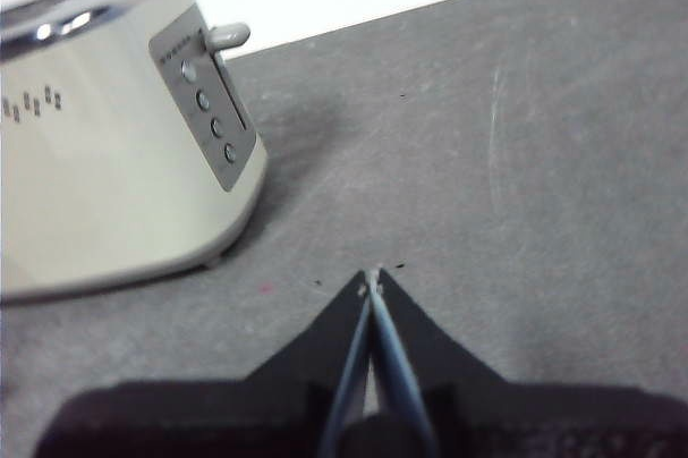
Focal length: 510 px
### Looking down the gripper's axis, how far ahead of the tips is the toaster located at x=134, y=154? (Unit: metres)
Approximately 0.185 m

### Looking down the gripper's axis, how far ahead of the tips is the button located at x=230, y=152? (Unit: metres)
Approximately 0.243 m

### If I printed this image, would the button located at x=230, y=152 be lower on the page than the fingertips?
Nope

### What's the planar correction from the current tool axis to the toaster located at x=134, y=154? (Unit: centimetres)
Left by 14.1 cm, down by 2.1 cm

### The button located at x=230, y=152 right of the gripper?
Nope

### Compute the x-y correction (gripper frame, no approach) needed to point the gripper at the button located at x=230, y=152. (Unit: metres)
Left by 0.101 m, down by 0.038 m

